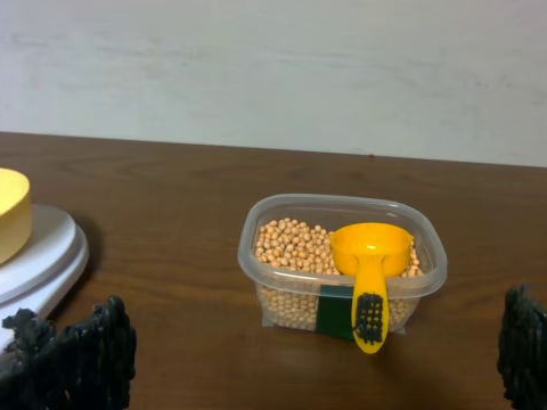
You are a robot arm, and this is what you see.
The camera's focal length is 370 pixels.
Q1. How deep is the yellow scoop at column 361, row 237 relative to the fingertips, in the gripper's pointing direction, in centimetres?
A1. That'd be 21.0cm.

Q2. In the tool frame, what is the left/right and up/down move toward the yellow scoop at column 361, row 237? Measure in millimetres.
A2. It's 45mm to the right and 90mm down.

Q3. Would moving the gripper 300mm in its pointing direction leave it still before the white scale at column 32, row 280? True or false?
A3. False

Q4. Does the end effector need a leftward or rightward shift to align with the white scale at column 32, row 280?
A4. The white scale at column 32, row 280? left.

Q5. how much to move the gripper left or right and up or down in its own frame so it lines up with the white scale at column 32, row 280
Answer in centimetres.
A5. Move the gripper 21.8cm to the left and 10.4cm down.

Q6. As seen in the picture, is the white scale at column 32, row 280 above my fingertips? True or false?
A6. True.

